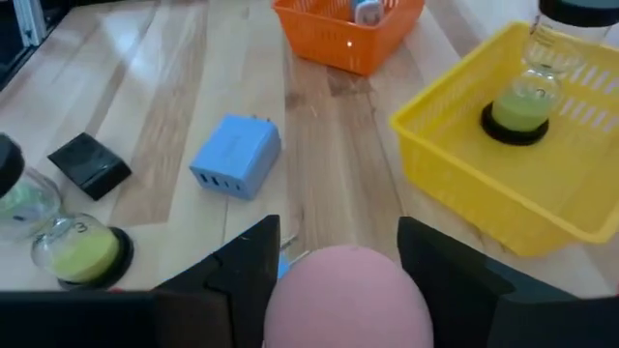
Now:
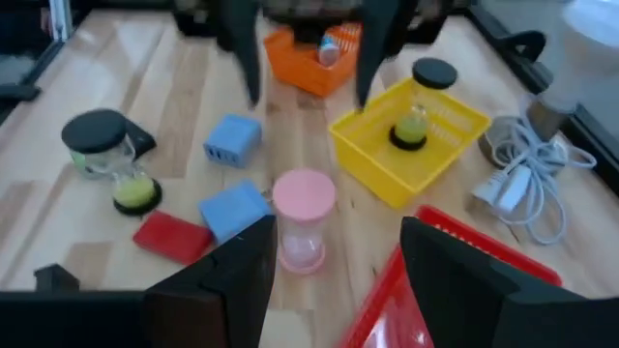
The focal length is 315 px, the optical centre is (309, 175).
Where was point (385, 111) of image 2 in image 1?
[476, 83]
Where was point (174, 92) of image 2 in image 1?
[161, 92]
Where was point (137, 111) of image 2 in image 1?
[111, 123]
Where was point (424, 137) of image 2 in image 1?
[546, 120]
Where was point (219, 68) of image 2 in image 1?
[220, 52]
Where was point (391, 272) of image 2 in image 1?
out of view
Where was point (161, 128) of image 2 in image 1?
[139, 144]
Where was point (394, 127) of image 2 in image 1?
[490, 107]
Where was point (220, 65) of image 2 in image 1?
[221, 48]
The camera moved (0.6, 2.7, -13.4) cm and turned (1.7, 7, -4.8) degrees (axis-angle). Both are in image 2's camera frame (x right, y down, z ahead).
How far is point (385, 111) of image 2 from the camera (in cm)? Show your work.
In image 1: (476, 83)
Lens distortion: small
Without the rotation = (476, 83) rotated by (-1.7, -7, 4.8) degrees = (435, 110)
Disparity in x = 435 - 385 = 50 px
Pixels from centre = 435 - 309 = 126 px
Depth = (focal length * move right - pixels from centre * move ahead) / disparity = (315 * 0.6 - 126 * (-13.4)) / 50 = (189 - (-1688.4)) / 50 = 1877.4 / 50 = 37.5 cm
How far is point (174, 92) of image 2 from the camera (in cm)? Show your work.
In image 1: (161, 92)
Lens distortion: small
Without the rotation = (161, 92) rotated by (-1.7, -7, 4.8) degrees = (120, 82)
Disparity in x = 120 - 174 = -54 px
Pixels from centre = 120 - 309 = -189 px
Depth = (focal length * move right - pixels from centre * move ahead) / disparity = (315 * 0.6 - (-189) * (-13.4)) / (-54) = (189 - 2532.6) / (-54) = -2343.6 / (-54) = 43.4 cm
